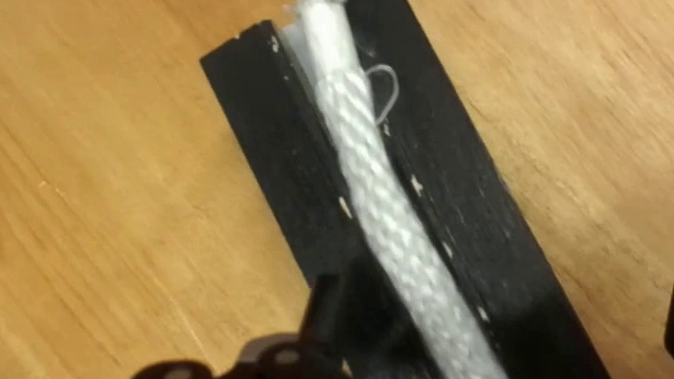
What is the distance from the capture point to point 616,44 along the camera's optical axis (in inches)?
8.83

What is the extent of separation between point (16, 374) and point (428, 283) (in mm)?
202

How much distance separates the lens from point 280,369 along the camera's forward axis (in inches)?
4.33

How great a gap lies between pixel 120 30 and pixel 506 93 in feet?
0.550

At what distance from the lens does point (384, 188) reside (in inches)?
7.03

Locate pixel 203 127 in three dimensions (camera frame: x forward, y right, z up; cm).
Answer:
(26.4, -5.5, 2.6)

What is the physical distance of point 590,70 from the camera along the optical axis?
226 mm

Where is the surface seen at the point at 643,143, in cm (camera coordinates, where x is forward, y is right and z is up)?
(21.8, 11.4, 1.7)

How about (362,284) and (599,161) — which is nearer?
(362,284)

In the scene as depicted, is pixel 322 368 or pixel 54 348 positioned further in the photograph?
pixel 54 348

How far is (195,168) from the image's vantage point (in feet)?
0.862

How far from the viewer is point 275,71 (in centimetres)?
19.6

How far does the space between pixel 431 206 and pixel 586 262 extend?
8.1cm

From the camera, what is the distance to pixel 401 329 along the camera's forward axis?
17.4cm

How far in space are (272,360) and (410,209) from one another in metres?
0.078

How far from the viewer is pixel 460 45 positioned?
0.240m

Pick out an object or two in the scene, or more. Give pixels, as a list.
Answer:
- rope (395, 228)
